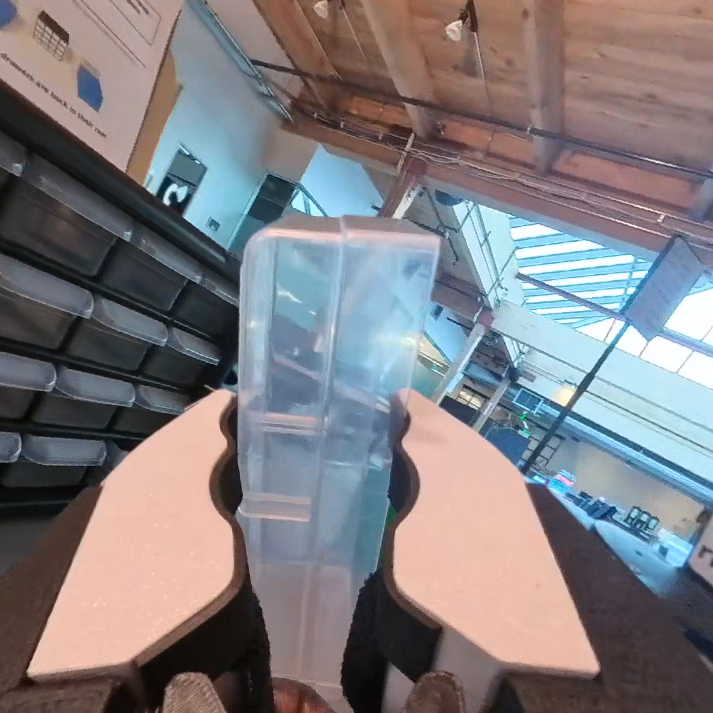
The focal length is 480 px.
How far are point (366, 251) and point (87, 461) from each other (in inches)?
11.04

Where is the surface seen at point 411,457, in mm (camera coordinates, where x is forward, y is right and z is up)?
(98, 11, -22)

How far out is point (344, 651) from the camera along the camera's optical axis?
121mm

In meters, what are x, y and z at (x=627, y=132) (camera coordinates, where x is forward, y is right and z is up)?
(4.127, 2.001, 1.616)

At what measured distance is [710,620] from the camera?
186mm

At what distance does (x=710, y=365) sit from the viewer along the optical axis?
537.6 centimetres

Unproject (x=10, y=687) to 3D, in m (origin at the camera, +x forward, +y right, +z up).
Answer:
(0.050, -0.043, -0.041)

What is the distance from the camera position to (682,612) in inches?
7.02

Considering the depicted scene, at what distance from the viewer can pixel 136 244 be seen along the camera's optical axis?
26.4cm

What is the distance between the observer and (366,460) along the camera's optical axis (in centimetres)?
11.4

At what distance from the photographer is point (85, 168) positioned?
8.87 inches

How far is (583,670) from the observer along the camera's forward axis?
0.058m

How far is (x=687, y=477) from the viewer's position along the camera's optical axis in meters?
5.158
